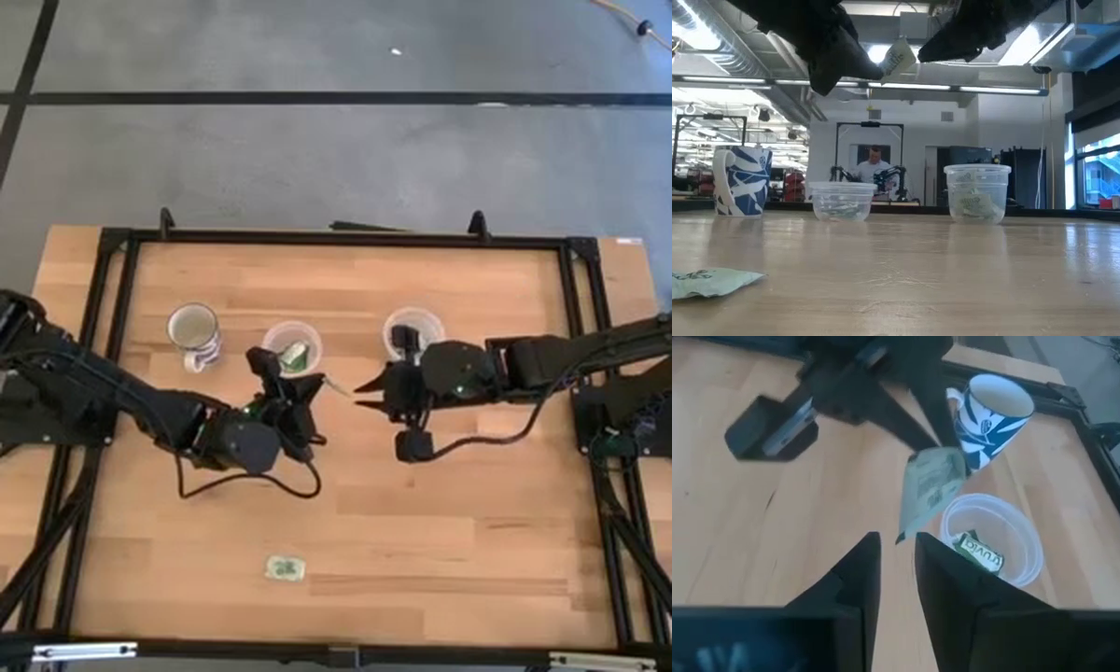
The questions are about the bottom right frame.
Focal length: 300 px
Prompt: Guess how far the olive-gold packet at (979, 549) is from the lens. [metres] Answer in a sentence.
Response: The camera depth at the olive-gold packet at (979, 549) is 0.349 meters.

Prompt: Guess how far the point at (821, 489) is from the lens. [metres] Answer in a sentence.
Response: The camera depth at the point at (821, 489) is 0.356 meters.

Prompt: Guess how far the point at (769, 441) is from the lens. [metres] Answer in a sentence.
Response: The camera depth at the point at (769, 441) is 0.173 meters.

Prompt: Guess how far the point at (775, 538) is from the lens. [metres] Answer in a sentence.
Response: The camera depth at the point at (775, 538) is 0.304 meters.

Prompt: Guess how far the point at (994, 512) is from the lens. [metres] Answer in a sentence.
Response: The camera depth at the point at (994, 512) is 0.350 meters.

Prompt: Guess how far the point at (884, 422) is from the lens. [metres] Answer in a sentence.
Response: The camera depth at the point at (884, 422) is 0.152 meters.

Prompt: Please tell me the depth of the point at (866, 515) as seen from the camera. [metres] Answer in a sentence.
Response: The z-distance from the camera to the point at (866, 515) is 0.352 meters.

